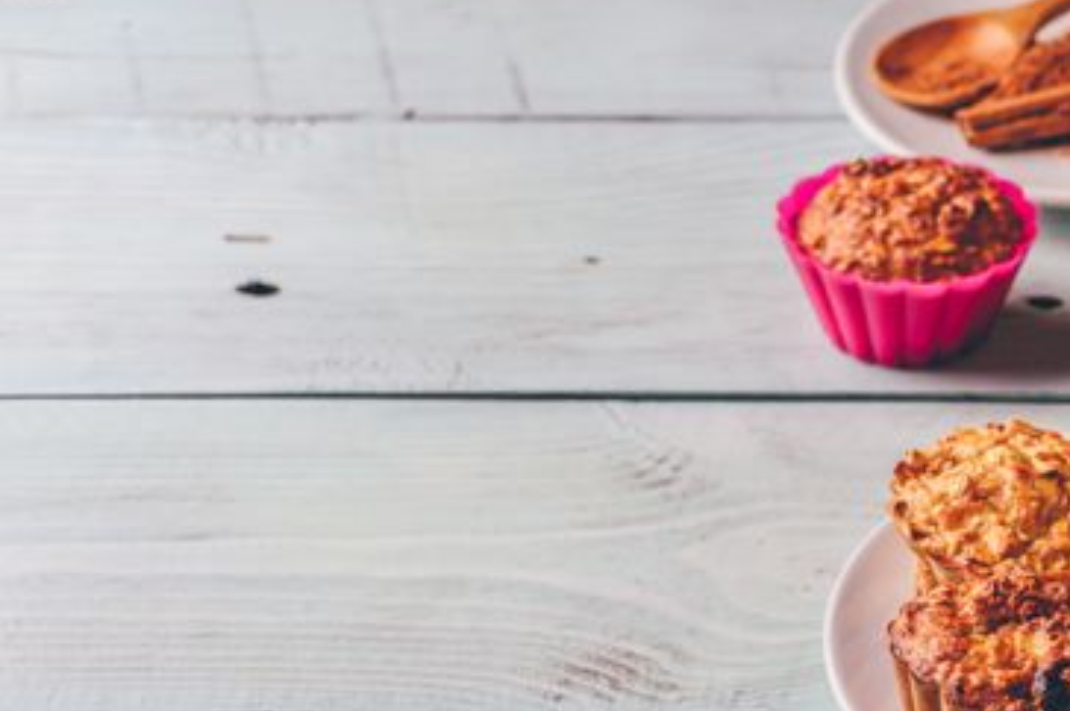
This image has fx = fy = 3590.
Prompt: How far is the white ceramic plate at (948, 1) located from the pink silicone baking cup at (903, 301)? Roughly is fine. Write numbers in words.
Response: Eighteen centimetres

Prompt: distance camera pixel (7, 345)
Roughly is fine. Write numbers in words.
Response: One hundred two centimetres

Prompt: Estimate the real-world distance between pixel (986, 351) and pixel (189, 641). Roughly is fine. Write numbers in words.
Response: Twenty-five centimetres

